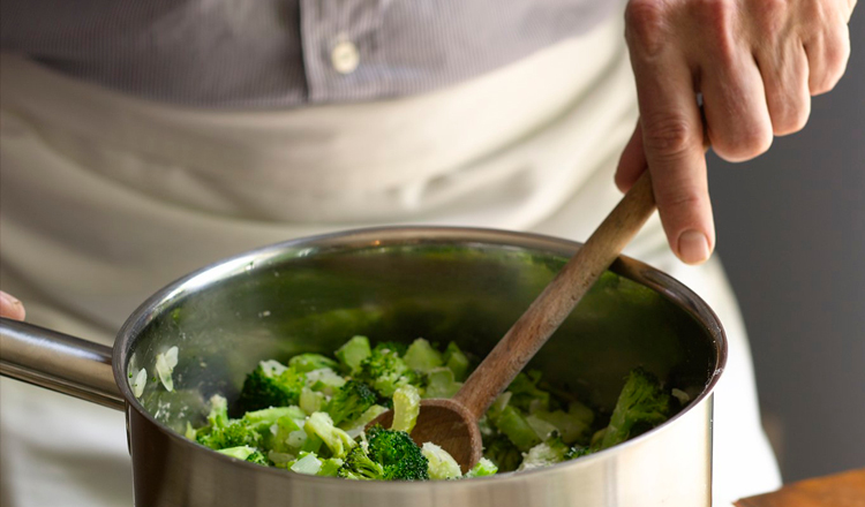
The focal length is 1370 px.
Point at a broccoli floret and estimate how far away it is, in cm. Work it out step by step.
Location: (637, 408)
Endpoints: (604, 448), (657, 379)
Size in the image = sqrt((657 - 604)^2 + (448 - 379)^2) = 87 px
Real size ≈ 2.9 cm
Depth = focal length * real size / size in the image = 1370 * 2.9 / 87 = 45.7 cm
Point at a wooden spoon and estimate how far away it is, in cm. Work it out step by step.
Location: (527, 334)
Endpoints: (435, 443), (649, 178)
Size in the image = sqrt((649 - 435)^2 + (443 - 178)^2) = 341 px
Real size ≈ 11.4 cm
Depth = focal length * real size / size in the image = 1370 * 11.4 / 341 = 45.8 cm
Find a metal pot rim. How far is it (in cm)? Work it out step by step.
Location: (416, 235)
Endpoints: (121, 327), (716, 318)
Size in the image = sqrt((716 - 121)^2 + (327 - 318)^2) = 595 px
Real size ≈ 20.1 cm
Depth = focal length * real size / size in the image = 1370 * 20.1 / 595 = 46.3 cm
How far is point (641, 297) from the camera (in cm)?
46.1
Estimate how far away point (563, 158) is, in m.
0.62
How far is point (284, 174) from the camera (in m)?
0.58
